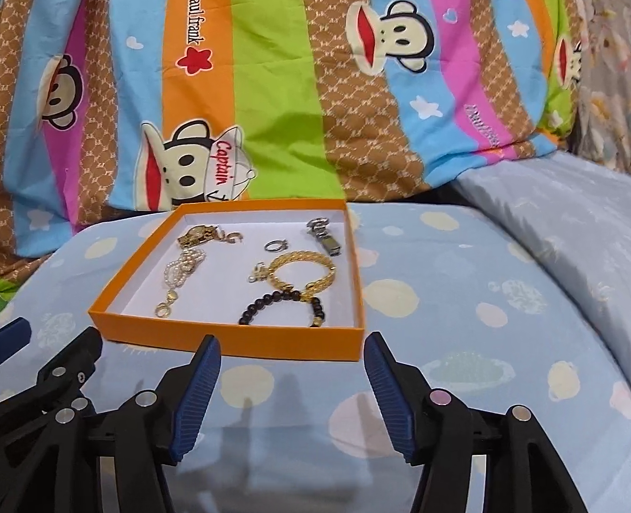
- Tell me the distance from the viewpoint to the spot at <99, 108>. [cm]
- About 43.8 centimetres
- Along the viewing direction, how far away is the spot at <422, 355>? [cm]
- About 18.6 centimetres
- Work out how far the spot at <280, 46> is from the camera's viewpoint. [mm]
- About 447 millimetres
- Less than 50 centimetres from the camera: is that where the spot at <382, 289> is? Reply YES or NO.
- YES
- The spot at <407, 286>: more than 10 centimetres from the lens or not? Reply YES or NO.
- YES
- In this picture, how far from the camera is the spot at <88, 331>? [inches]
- About 4.6 inches
